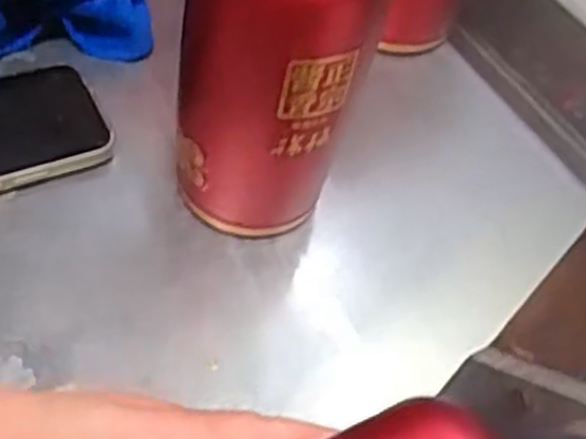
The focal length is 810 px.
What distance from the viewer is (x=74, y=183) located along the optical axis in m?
0.420

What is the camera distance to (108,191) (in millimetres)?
422

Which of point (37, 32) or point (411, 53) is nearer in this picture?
point (37, 32)

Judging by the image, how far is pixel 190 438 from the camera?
238 mm

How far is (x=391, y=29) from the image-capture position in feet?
1.648

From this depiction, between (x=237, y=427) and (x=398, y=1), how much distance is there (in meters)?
0.316

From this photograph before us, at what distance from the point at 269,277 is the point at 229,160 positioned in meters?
0.066

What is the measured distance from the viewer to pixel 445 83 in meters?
0.540

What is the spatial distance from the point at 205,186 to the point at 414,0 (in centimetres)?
18.8

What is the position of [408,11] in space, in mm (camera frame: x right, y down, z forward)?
(68, -126, 493)

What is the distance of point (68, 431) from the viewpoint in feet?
0.741

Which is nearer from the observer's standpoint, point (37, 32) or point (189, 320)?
point (189, 320)

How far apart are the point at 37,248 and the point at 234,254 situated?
0.328ft

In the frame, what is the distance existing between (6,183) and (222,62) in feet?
0.457

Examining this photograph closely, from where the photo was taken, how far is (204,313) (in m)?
0.400

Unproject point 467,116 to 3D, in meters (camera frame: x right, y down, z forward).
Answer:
(0.114, -0.069, 0.550)

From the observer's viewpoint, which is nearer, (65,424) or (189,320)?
(65,424)

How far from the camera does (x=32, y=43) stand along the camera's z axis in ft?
1.532

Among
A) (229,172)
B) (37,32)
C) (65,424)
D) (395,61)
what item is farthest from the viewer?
(395,61)

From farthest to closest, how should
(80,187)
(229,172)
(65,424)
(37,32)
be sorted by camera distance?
(37,32) > (80,187) > (229,172) > (65,424)

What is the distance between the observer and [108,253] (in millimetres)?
402

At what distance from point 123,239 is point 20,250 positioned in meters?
0.052

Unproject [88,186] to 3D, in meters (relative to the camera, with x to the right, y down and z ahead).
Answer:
(-0.109, -0.018, 0.422)
